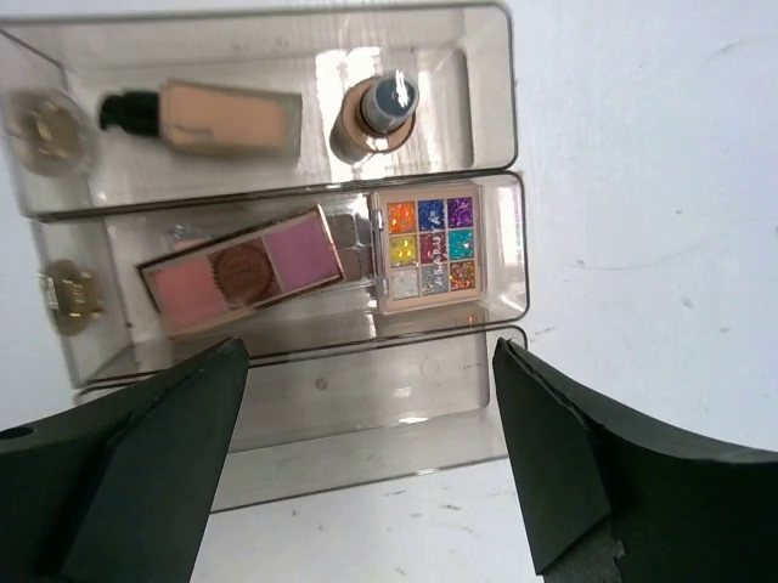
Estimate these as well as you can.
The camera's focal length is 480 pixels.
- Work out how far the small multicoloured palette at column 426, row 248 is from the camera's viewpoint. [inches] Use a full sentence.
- The photo places the small multicoloured palette at column 426, row 248 at a depth of 11.1 inches.
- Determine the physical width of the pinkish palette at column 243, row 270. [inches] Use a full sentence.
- Measured across, the pinkish palette at column 243, row 270 comes to 1.7 inches.
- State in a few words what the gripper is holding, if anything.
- Nothing
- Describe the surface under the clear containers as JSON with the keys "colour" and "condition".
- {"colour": "white", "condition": "scuffed and marked"}
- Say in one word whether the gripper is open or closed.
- Open
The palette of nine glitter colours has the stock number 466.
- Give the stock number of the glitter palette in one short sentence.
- The glitter palette's stock number is 466.
